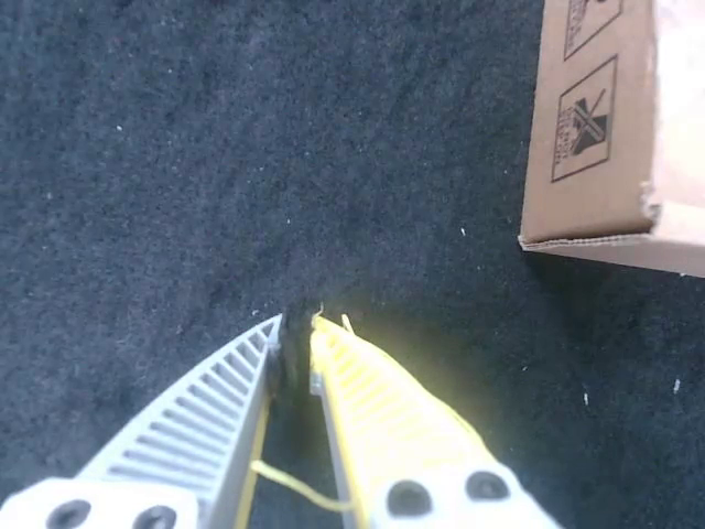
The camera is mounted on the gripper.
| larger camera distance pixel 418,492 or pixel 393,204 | Pixel 393,204. |
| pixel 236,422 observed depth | 9.1 cm. |
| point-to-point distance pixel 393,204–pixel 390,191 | 0.4 cm. |
